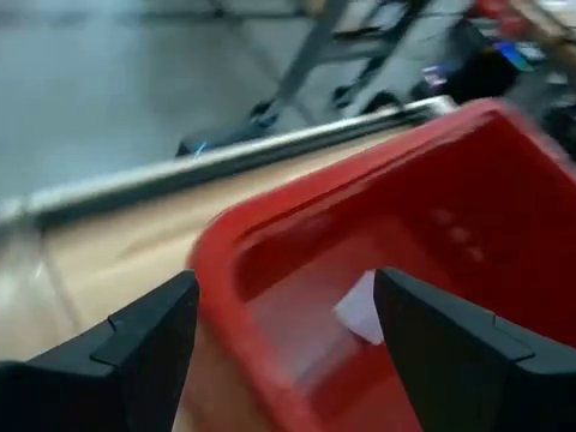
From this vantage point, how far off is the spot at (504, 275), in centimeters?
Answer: Seen from the camera, the spot at (504, 275) lies at a depth of 51.0 centimeters.
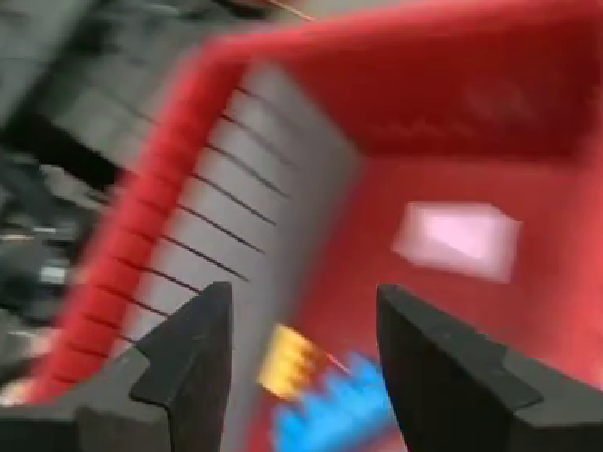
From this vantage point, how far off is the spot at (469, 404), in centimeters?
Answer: Seen from the camera, the spot at (469, 404) lies at a depth of 7.0 centimeters.
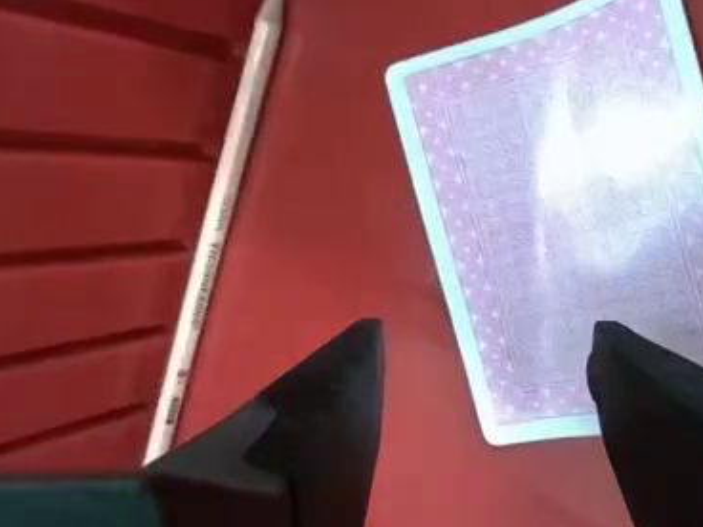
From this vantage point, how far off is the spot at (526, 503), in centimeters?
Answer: Seen from the camera, the spot at (526, 503) lies at a depth of 14.5 centimeters.
